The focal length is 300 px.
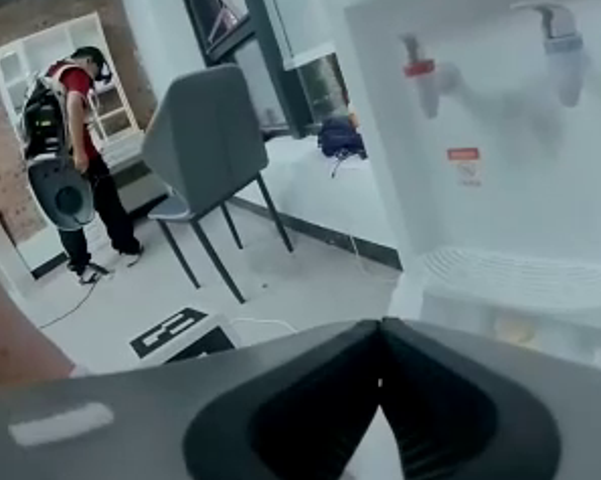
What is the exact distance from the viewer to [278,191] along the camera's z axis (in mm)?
1462

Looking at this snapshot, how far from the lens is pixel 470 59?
19.8 centimetres

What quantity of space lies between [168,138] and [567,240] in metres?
0.938

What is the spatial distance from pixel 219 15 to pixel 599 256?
2.317m

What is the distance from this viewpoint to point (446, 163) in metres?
0.279

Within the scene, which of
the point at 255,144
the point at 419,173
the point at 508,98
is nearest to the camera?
the point at 508,98

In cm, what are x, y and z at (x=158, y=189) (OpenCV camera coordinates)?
(-144.3, -46.1, 306.3)

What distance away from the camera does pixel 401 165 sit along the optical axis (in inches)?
11.80

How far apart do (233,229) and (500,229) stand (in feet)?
4.741

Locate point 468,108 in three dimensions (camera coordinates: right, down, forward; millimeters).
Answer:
(149, -115, 227)

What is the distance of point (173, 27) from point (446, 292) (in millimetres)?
2440

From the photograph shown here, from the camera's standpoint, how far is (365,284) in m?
1.045

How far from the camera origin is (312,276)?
121.2 centimetres

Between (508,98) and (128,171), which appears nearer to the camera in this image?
(508,98)

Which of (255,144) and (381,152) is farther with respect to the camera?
(255,144)

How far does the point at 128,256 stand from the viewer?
2266 millimetres

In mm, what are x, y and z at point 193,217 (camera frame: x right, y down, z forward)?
(-352, -65, 1018)

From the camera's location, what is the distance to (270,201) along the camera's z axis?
4.362 feet

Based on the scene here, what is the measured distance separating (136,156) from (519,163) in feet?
9.950

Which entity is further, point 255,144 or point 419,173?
point 255,144

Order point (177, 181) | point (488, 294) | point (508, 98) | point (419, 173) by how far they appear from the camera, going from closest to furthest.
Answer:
point (508, 98) < point (488, 294) < point (419, 173) < point (177, 181)

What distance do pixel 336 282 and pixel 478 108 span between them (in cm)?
94.4

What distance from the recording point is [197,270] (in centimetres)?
165.0
